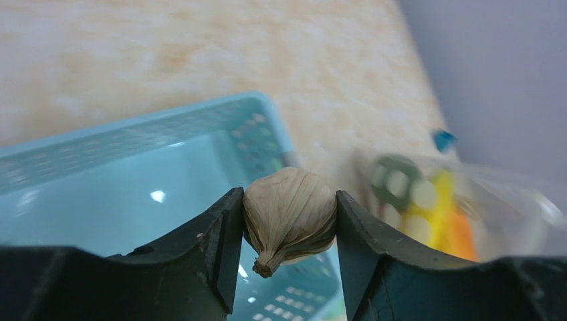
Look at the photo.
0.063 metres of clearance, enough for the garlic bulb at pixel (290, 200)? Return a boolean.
True
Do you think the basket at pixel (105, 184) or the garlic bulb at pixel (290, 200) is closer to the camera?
The garlic bulb
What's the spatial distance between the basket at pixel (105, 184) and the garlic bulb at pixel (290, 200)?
208 millimetres
